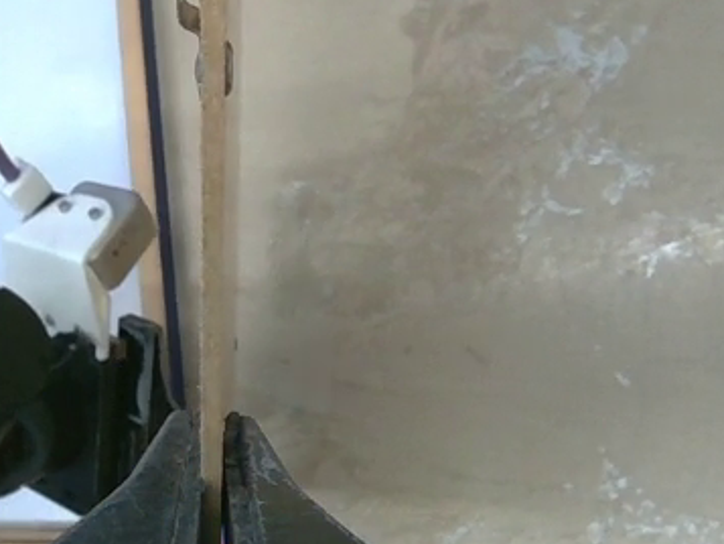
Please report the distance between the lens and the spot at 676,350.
46.7 cm.
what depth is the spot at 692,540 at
46.3 cm.
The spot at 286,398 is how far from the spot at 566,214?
18.2 cm.
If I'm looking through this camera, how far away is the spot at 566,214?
47.9 cm.
